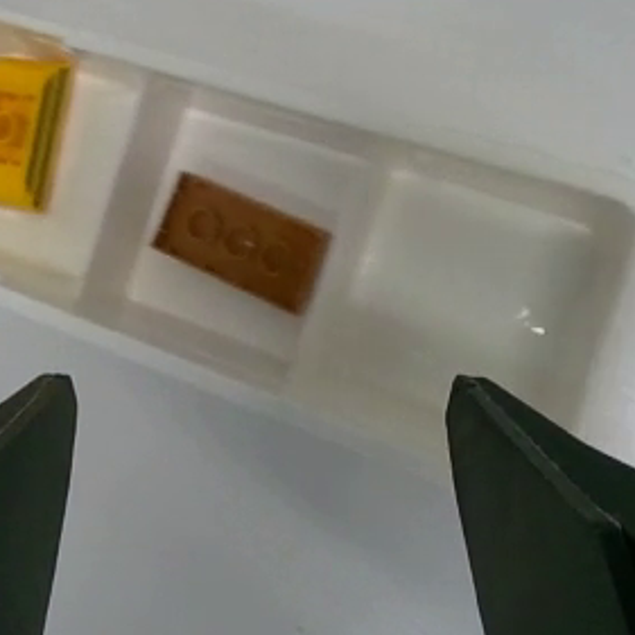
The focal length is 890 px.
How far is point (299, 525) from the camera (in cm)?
32.8
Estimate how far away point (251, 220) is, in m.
0.328
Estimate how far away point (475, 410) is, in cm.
12.9
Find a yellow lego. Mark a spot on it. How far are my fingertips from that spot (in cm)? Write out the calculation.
Where the fingertips would meet: pixel (259, 395), depth: about 14.9 cm
Yellow lego: pixel (21, 96), depth: about 35.6 cm
Forward = object depth - fingertip depth = 35.6 - 14.9 = 20.7 cm
Right of the fingertips: about -9.9 cm
Down from the fingertips: about -9.0 cm
Total distance = sqrt(forward^2 + right^2 + down^2) = sqrt(20.7^2 + (-9.9)^2 + (-9.0)^2) = 24.6 cm
